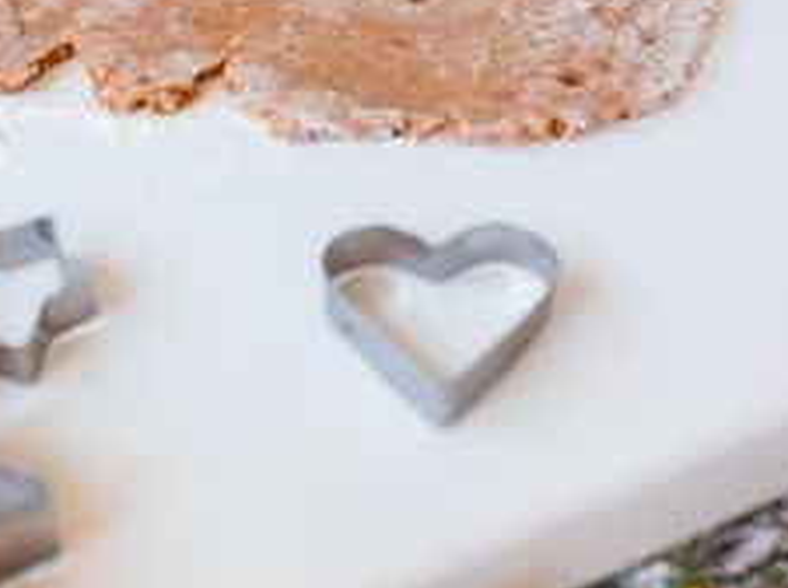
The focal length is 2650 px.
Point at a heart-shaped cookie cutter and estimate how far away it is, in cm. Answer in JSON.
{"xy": [436, 271], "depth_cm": 78.3}
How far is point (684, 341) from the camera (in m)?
0.76
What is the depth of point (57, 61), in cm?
87.3
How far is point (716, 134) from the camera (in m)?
0.83
